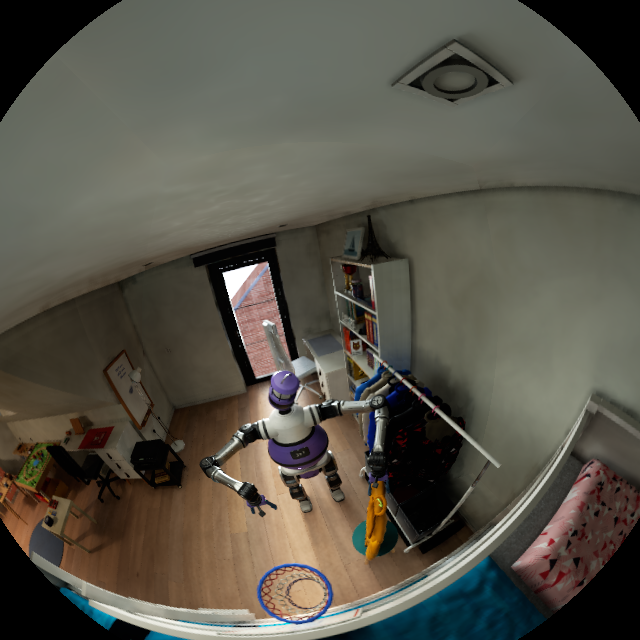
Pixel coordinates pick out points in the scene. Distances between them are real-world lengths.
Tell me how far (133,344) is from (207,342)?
4.066 ft

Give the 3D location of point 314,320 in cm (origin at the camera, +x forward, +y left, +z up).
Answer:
(362.3, 8.8, -0.8)

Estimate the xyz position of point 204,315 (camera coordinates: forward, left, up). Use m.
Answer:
(3.063, 1.712, 0.067)

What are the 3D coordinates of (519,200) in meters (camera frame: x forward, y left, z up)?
(0.563, -0.797, 0.478)

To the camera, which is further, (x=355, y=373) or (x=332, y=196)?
(x=355, y=373)

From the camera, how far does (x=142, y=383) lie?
8.450 ft

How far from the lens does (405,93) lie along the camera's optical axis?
0.148 meters

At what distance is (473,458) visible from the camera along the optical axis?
3.631 ft

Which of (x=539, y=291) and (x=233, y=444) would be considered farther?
(x=233, y=444)

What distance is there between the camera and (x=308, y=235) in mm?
3178

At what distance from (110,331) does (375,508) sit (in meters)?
3.365

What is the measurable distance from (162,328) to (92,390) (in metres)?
1.561

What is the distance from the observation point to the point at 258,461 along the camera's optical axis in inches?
89.49

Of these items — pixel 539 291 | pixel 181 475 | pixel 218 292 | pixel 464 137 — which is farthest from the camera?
pixel 218 292

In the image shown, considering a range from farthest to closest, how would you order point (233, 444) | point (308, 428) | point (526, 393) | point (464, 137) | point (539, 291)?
1. point (308, 428)
2. point (233, 444)
3. point (526, 393)
4. point (539, 291)
5. point (464, 137)

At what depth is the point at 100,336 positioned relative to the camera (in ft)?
6.057

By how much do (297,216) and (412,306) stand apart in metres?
1.043

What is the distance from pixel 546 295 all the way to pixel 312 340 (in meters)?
3.039

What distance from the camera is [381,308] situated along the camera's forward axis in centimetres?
147.0

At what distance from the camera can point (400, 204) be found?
1314 mm

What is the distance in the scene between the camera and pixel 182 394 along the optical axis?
3.294 m

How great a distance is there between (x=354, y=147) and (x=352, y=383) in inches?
97.40

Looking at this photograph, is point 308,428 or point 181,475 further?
point 181,475
